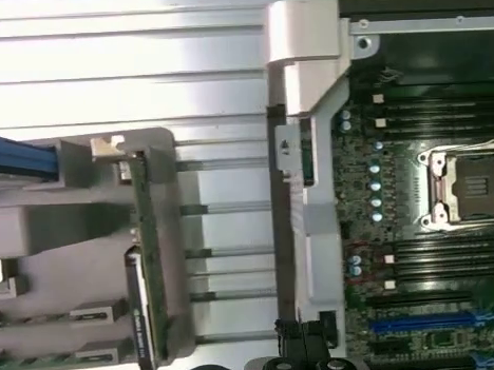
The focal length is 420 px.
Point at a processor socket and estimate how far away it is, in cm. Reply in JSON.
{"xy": [474, 178], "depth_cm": 36.5}
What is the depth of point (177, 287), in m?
0.372
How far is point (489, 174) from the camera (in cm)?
36.5
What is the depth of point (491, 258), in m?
0.369
